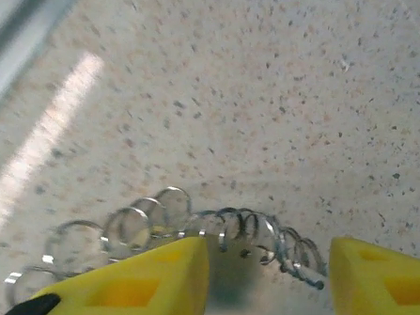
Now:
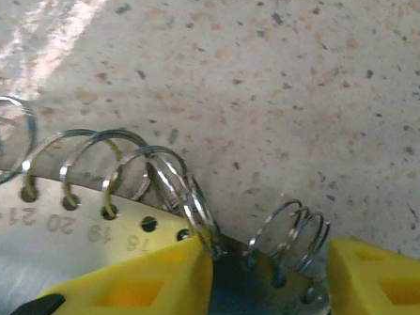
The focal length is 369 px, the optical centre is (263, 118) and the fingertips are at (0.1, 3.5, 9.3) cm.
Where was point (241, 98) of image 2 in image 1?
[268, 158]
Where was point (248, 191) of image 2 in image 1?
[280, 212]
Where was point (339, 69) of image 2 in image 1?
[322, 133]
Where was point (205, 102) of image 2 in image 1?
[248, 162]
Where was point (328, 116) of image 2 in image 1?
[320, 162]
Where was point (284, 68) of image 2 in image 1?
[290, 137]
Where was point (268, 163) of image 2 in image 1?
[289, 194]
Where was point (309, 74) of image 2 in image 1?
[305, 139]
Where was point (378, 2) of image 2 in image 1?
[338, 92]
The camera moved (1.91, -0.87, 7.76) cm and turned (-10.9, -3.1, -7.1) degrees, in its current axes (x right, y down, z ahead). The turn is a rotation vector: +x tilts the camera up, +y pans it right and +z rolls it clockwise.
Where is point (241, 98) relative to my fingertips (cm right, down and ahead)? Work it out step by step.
Match in image 1: (268, 158)
Lens distortion: small
Corrected for the turn = (268, 158) rotated by (10.9, 3.1, 7.1) degrees = (287, 89)
Parallax in x = 287 - 241 = 46 px
Pixels from centre = 287 - 263 = 24 px
Depth = (focal length * move right - pixels from centre * move ahead) / parallax = (369 * 1.91 - 24 * 7.76) / 46 = (704.79 - 186.24) / 46 = 518.55 / 46 = 11.3 cm
Right of the camera = (x - centre x) * depth / focal length = (241 - 263) * 11.3 / 369 = -0.7 cm
Down from the camera = (y - centre y) * depth / focal length = (98 - 118) * 11.3 / 369 = -0.6 cm
Offset = (right, down, depth) - fingertips = (-0.7, -0.6, 11.3) - (0.1, 3.5, 9.3) = (-0.8, -4.1, 2.0) cm
Would the fingertips close on that exact spot? no
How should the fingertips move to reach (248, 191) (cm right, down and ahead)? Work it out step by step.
Match in image 1: (280, 212)
Lens distortion: small
Corrected for the turn = (280, 212) rotated by (10.9, 3.1, 7.1) degrees = (292, 143)
Parallax in y = 143 - 191 = -48 px
Pixels from centre = 143 - 118 = 25 px
Depth = (focal length * move down - pixels from centre * move ahead) / parallax = (369 * (-0.87) - 25 * 7.76) / (-48) = (-321.03 - 194) / (-48) = -515.03 / (-48) = 10.7 cm
Right of the camera = (x - centre x) * depth / focal length = (248 - 263) * 10.7 / 369 = -0.4 cm
Down from the camera = (y - centre y) * depth / focal length = (191 - 118) * 10.7 / 369 = 2.1 cm
Offset = (right, down, depth) - fingertips = (-0.4, 2.1, 10.7) - (0.1, 3.5, 9.3) = (-0.5, -1.4, 1.4) cm
Would the fingertips close on that exact spot? no
